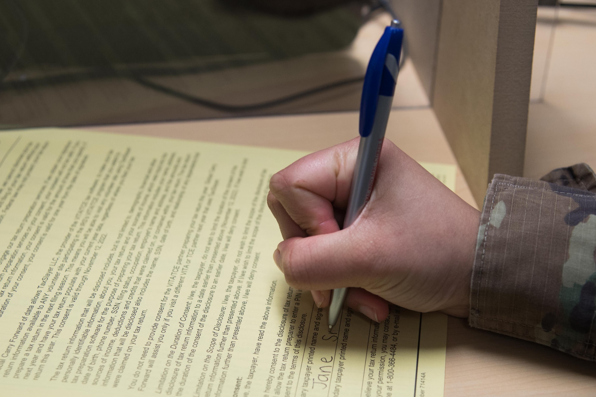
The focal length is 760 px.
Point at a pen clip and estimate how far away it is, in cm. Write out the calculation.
Position in the image: (379, 75)
Edges: (361, 136), (395, 25)
Size in the image = sqrt((395 - 361)^2 + (136 - 25)^2) = 116 px
Physical size: about 4.7 cm
Distance = focal length * physical size / size in the image = 760 * 4.7 / 116 = 30.8 cm
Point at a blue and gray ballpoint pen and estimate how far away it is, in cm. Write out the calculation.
Position in the image: (372, 133)
Edges: (331, 326), (393, 21)
Size in the image = sqrt((393 - 331)^2 + (326 - 21)^2) = 311 px
Physical size: about 13.1 cm
Distance = focal length * physical size / size in the image = 760 * 13.1 / 311 = 32.0 cm
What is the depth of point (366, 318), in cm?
37.3
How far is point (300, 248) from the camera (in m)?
0.346
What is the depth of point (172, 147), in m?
0.491
